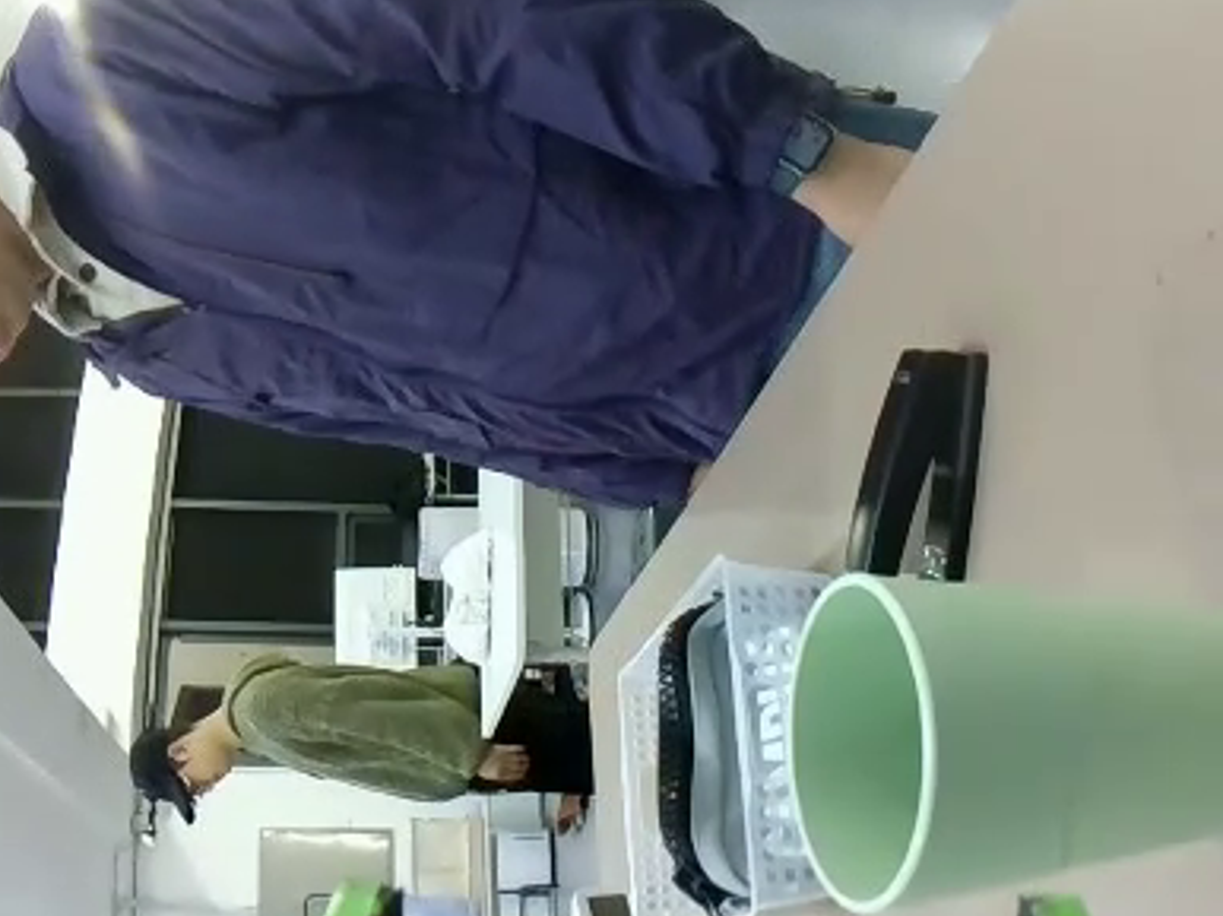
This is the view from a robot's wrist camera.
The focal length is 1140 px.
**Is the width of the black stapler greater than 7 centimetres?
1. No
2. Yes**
1

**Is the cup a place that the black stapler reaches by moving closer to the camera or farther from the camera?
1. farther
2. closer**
2

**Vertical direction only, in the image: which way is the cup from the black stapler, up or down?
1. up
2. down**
2

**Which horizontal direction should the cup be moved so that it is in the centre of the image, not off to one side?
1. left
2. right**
1

